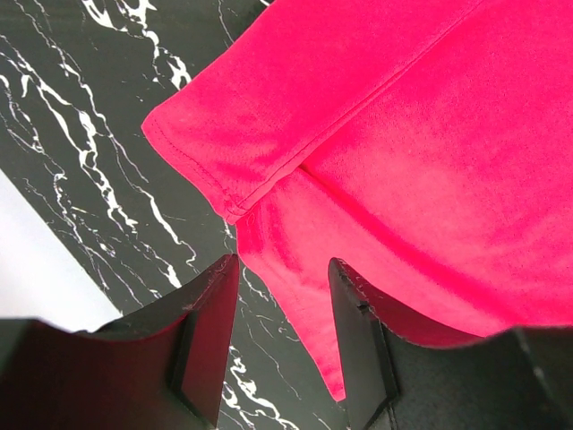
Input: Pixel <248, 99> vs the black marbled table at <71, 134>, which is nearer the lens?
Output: Pixel <248, 99>.
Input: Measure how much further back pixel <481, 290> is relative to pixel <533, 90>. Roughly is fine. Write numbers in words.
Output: Six centimetres.
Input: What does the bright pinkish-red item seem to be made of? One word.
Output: Fabric
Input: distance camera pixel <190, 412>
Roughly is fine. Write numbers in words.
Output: Eight centimetres.
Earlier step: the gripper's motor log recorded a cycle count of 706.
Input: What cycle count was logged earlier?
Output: The logged cycle count was 706.
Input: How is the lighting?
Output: Bright and fairly even
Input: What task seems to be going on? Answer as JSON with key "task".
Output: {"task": "handling or folding a garment"}
